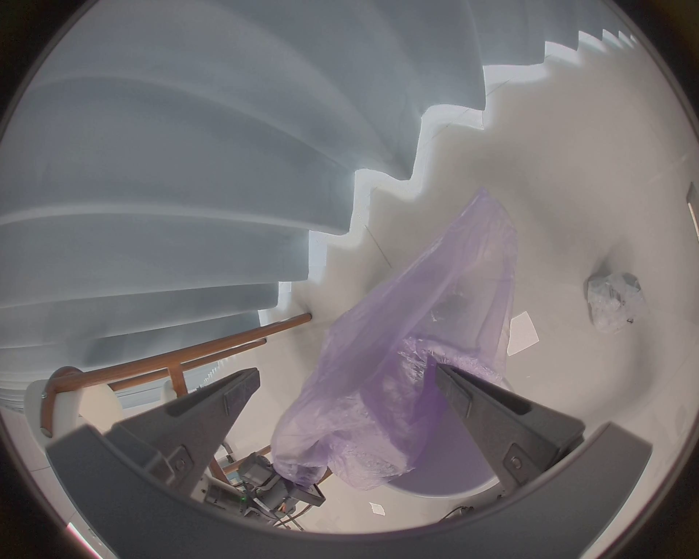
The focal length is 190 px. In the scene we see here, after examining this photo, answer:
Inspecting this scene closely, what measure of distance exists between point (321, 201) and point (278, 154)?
11.9 cm

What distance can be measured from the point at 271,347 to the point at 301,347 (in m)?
0.230

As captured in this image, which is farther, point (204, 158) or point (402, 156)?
point (402, 156)

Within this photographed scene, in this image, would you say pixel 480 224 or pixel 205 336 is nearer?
pixel 480 224

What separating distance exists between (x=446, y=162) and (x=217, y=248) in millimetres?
485

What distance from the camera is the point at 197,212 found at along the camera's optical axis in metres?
0.184

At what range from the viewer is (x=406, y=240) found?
0.392 meters

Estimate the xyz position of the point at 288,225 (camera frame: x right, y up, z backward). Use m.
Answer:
(-0.106, 0.097, -0.316)

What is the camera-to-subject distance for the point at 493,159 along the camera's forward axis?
0.877 feet

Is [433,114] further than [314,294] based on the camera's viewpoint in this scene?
No

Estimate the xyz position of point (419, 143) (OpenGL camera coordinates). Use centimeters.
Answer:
(15.8, 30.5, -35.0)

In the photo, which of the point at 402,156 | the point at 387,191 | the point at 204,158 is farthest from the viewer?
the point at 387,191

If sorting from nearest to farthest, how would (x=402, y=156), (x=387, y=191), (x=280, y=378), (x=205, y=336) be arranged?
(x=402, y=156) < (x=387, y=191) < (x=205, y=336) < (x=280, y=378)

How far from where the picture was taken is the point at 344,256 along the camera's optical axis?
489 millimetres

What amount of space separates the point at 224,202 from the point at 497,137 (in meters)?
0.490

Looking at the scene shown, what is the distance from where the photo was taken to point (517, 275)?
27.0cm

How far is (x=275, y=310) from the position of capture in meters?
0.703

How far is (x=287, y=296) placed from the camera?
25.39 inches

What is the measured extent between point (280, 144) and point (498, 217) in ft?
1.238

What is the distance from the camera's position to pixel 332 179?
1.162 feet

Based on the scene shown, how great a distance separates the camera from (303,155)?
11.16 inches

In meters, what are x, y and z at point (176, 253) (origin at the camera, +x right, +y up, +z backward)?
(-0.294, 0.047, -0.249)

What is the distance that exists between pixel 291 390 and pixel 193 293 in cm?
54.0
